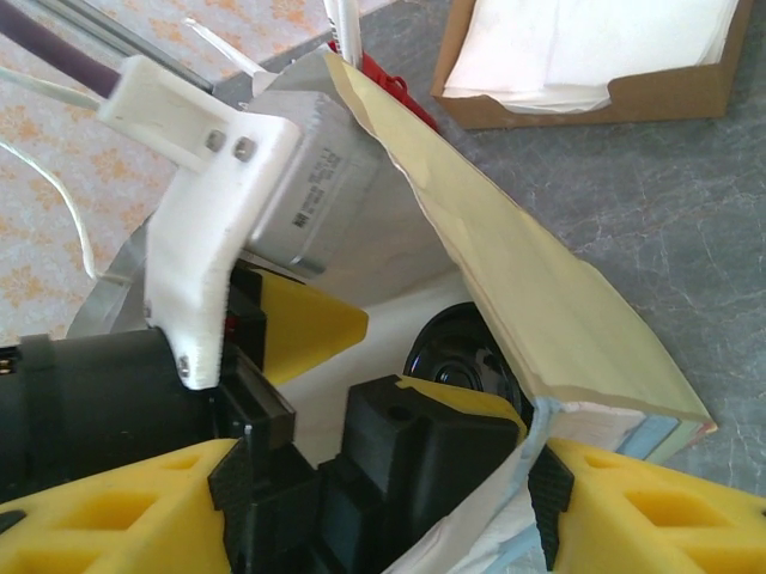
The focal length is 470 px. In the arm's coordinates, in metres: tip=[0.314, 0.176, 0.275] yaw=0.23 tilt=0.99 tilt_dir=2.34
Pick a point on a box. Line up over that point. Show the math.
Box: pixel (685, 92)
Going straight down, the gripper lands at: (450, 457)
Error right in the image ≈ 0.063 m
Error up in the image ≈ 0.214 m
Image right, in the arm's axes = (cos(yaw), sin(yaw)) = (cos(0.23), sin(0.23)) = (0.974, 0.228)
Image up, in the arm's axes = (-sin(yaw), cos(yaw)) = (-0.228, 0.974)
Move = error right · image right + error up · image up = 0.063 · (0.974, 0.228) + 0.214 · (-0.228, 0.974) = (0.013, 0.223) m
New position = tip + move = (0.314, 0.176) + (0.013, 0.223) = (0.327, 0.399) m
Length of the move = √(0.013² + 0.223²) = 0.223 m
Lined up before the move (within 0.02 m)? 0.223 ≥ 0.02, so no
